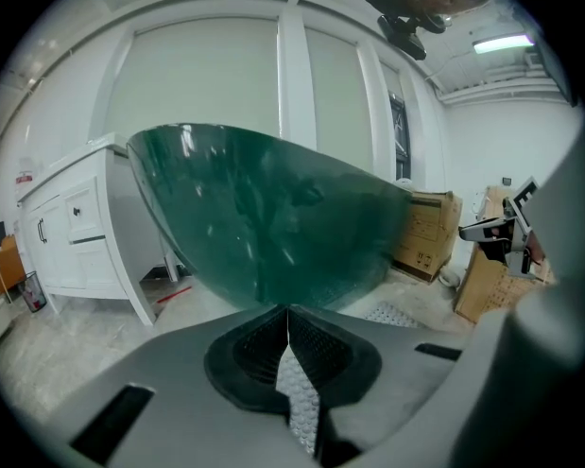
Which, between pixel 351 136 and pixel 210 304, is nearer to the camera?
pixel 210 304

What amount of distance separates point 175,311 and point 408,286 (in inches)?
51.51

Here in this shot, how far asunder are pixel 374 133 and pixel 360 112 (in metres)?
0.275

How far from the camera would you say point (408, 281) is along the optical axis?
2.434ft

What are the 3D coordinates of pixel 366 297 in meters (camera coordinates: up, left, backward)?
(-0.327, -0.385, -0.658)

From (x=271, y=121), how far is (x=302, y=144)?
0.341 meters

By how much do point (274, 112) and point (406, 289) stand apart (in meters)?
1.556

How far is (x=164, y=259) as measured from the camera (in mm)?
729

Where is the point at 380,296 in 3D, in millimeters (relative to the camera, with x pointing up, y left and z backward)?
(-329, -468, -653)

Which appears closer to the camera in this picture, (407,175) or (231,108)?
(231,108)

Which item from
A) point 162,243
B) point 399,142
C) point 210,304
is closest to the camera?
point 210,304

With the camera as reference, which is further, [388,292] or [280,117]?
[280,117]

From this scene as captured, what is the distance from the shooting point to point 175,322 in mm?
468

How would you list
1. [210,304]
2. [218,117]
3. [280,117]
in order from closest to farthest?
1. [210,304]
2. [218,117]
3. [280,117]

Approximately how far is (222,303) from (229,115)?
1.273 metres

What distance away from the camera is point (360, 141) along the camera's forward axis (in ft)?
4.046

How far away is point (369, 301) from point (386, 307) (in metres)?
0.085

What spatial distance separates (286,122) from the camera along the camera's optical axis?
891 mm

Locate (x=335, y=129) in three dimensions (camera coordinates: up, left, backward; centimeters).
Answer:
(97.1, -40.7, -112.1)

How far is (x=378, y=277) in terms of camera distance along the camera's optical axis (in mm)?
672

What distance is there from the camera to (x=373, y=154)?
4.316ft

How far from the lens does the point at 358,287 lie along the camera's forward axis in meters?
0.574

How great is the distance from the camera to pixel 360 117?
3.832 feet
